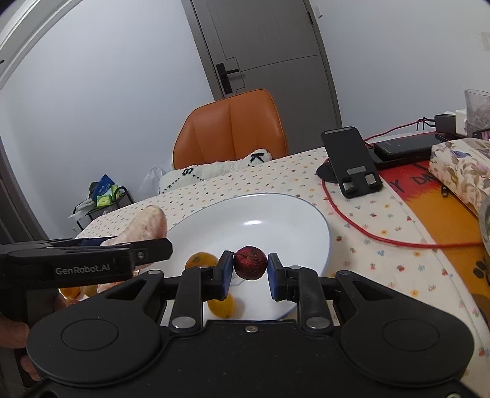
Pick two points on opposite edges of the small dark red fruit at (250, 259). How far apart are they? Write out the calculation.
Real size ~ 2.0 cm
Opposite edges: (250, 245), (250, 280)
Size in pixels = 280 - 245 = 35 px
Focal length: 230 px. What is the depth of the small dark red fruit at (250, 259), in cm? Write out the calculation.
Depth = focal length * real size / size in pixels = 230 * 2.0 / 35 = 13.1 cm
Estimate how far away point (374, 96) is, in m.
1.004
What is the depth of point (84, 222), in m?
1.804
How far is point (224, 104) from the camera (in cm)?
81.4
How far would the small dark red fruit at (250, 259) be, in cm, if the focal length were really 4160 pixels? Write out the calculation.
Depth = focal length * real size / size in pixels = 4160 * 2.0 / 35 = 237.7 cm
